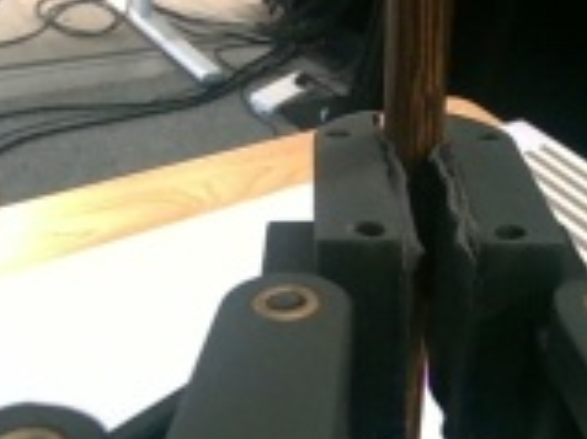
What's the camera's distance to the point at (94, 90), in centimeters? 189.8 cm
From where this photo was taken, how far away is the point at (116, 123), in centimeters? 180.4 cm
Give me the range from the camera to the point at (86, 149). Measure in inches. 67.2 in
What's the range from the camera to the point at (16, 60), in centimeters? 194.0 cm
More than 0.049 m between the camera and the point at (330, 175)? yes
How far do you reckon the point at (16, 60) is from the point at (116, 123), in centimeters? 33.9 cm
